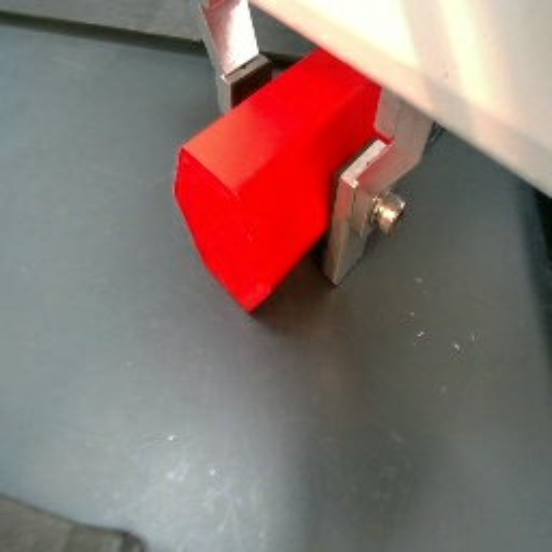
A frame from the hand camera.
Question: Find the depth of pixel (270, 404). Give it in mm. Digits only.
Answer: 113

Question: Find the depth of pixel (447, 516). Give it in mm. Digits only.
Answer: 96

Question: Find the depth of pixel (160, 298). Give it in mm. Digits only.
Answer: 133

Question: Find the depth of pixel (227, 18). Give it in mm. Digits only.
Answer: 129

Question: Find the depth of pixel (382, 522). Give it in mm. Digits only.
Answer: 96

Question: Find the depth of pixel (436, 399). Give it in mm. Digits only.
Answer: 113

